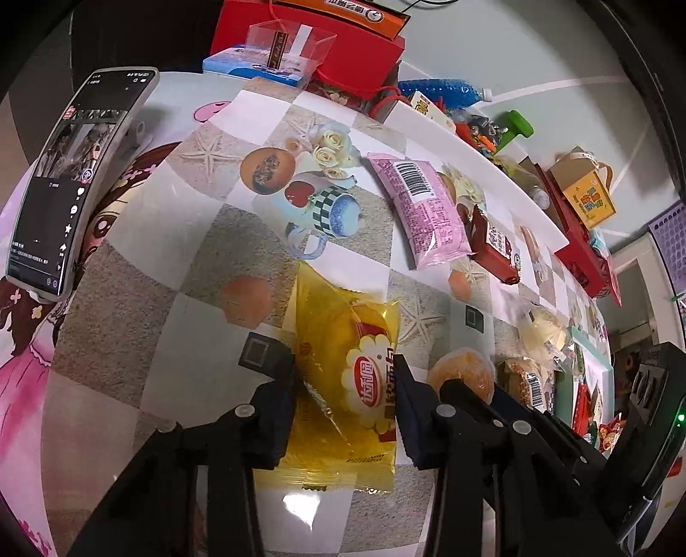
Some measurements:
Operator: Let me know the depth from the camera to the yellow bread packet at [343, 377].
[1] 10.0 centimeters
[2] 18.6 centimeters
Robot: 1
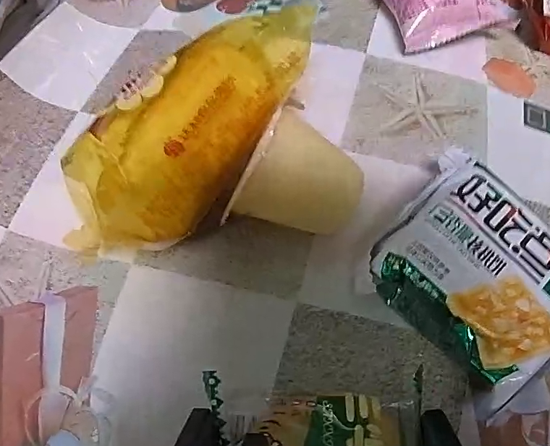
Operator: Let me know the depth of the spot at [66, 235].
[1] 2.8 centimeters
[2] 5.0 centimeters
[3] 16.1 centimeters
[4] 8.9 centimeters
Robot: 3
